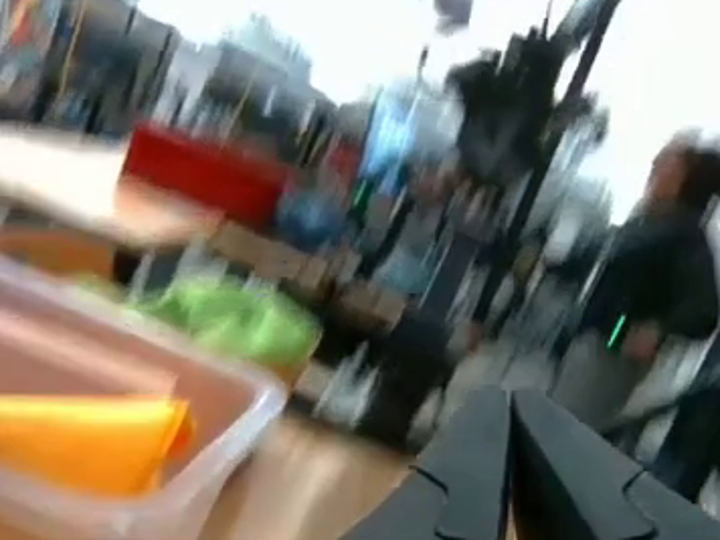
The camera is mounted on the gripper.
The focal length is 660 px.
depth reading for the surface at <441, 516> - 0.2 feet
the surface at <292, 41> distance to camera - 15.3 feet
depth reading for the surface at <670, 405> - 2.3 feet
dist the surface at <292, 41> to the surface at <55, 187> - 10.9 feet
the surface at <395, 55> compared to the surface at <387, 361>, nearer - The surface at <387, 361>
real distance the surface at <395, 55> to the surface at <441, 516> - 15.5 feet
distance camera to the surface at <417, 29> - 14.9 feet
